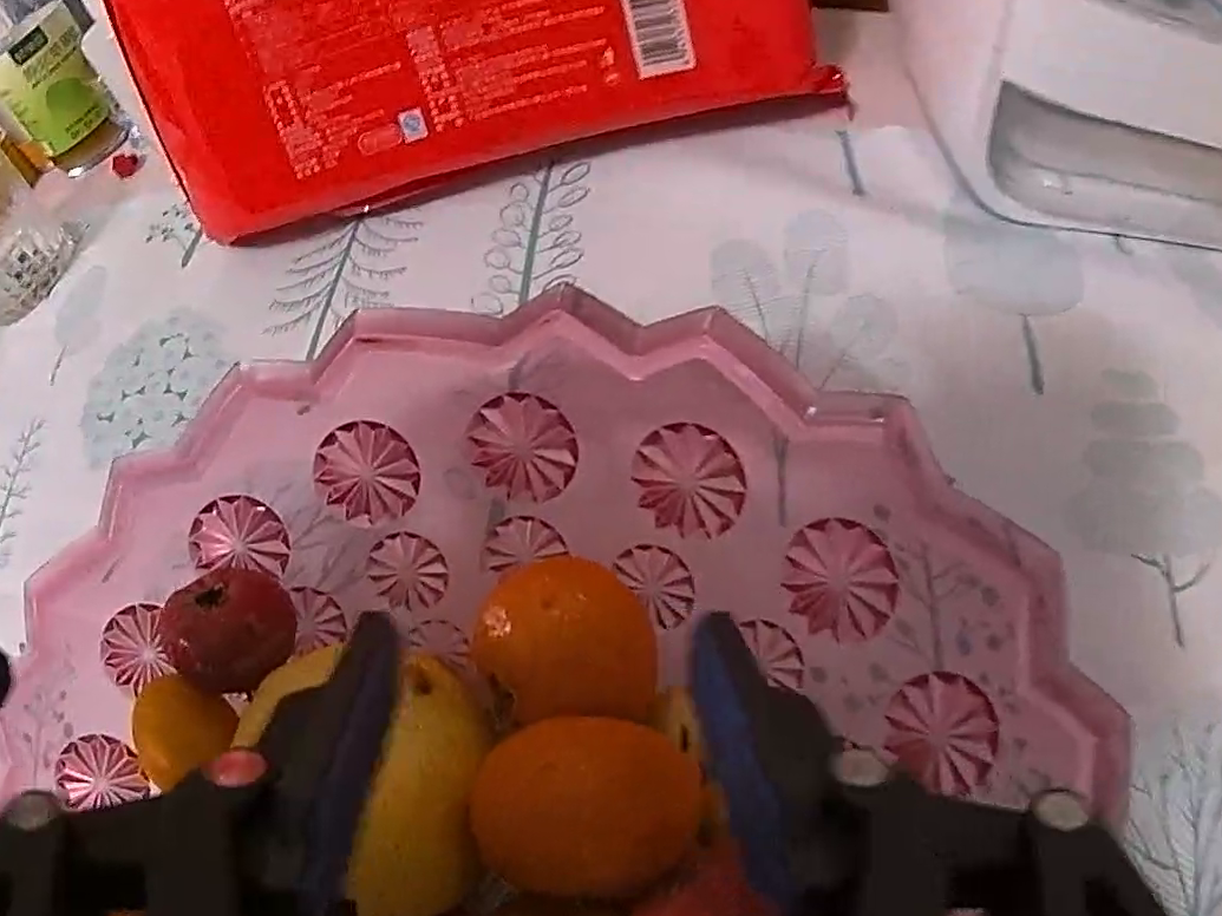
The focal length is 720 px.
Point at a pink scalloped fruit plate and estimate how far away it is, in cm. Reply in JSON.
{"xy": [886, 475], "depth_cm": 14.1}
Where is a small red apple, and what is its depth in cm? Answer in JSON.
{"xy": [224, 629], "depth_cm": 16.0}
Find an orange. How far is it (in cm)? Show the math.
Position in the image: (567, 641)
Edge pixels: (470, 644), (656, 637)
Apparent size = sqrt((656 - 470)**2 + (644 - 637)**2) = 186 px
True size ~ 4.1 cm
Distance = focal length * true size / apparent size = 720 * 4.1 / 186 = 15.9 cm
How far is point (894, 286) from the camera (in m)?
0.234
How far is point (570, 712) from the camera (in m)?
0.142
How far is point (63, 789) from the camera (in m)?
0.152
